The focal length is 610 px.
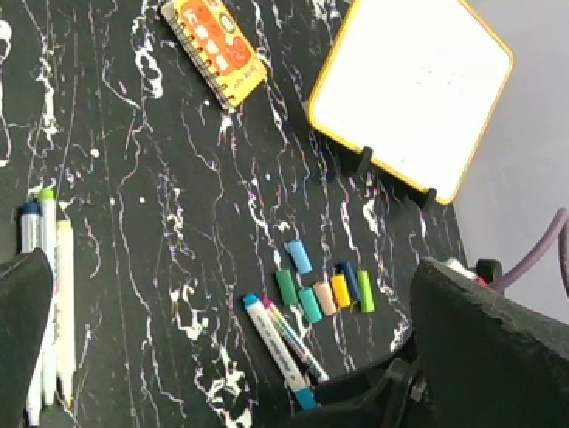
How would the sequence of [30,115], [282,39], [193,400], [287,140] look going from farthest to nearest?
[282,39]
[287,140]
[193,400]
[30,115]

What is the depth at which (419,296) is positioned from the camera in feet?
0.469

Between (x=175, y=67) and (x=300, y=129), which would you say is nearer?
(x=175, y=67)

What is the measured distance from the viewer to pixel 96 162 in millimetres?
416

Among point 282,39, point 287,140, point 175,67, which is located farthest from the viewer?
point 282,39

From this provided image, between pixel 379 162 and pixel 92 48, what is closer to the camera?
pixel 92 48

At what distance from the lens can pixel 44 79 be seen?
0.398m

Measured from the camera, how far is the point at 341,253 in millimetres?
627

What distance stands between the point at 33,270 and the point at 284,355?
0.390m

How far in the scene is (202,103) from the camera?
1.701ft

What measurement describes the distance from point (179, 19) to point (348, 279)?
29.7cm

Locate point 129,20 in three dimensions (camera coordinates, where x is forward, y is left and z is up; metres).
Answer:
(0.476, 0.125, 0.156)

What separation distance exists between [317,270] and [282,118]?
0.154 metres

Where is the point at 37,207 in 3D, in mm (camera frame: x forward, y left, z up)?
(365, 153, 4)

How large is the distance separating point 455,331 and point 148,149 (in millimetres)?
369

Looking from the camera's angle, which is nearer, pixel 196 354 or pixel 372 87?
pixel 196 354

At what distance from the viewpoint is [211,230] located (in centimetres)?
48.8

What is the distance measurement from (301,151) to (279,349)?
210mm

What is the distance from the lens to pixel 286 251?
557 millimetres

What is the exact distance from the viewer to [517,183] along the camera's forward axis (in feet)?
2.858

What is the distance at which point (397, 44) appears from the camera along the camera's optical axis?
2.097 ft

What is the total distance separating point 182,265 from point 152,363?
0.252 feet

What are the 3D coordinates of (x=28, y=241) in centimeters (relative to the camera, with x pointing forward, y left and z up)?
(35.2, 15.3, -1.6)
